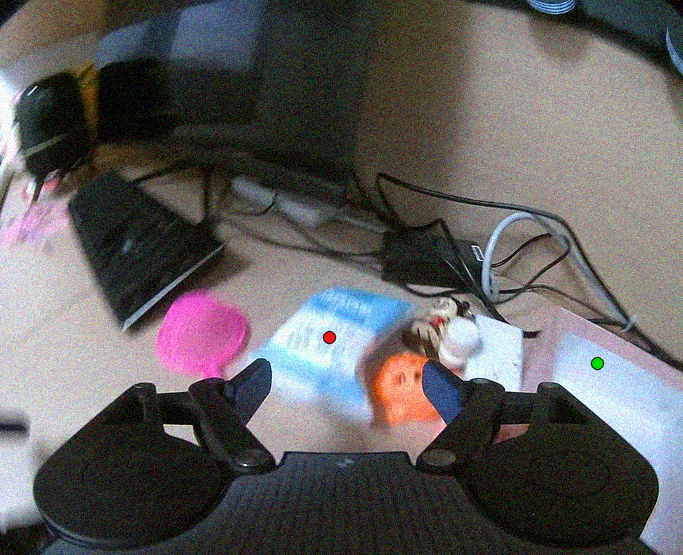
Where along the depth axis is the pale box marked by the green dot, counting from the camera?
The pale box marked by the green dot lies at roughly 0.178 m from the camera.
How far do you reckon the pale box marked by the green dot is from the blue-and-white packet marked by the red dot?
distance from the pale box marked by the green dot to the blue-and-white packet marked by the red dot is roughly 0.198 m
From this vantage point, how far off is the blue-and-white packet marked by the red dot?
The blue-and-white packet marked by the red dot sits 0.184 m from the camera.
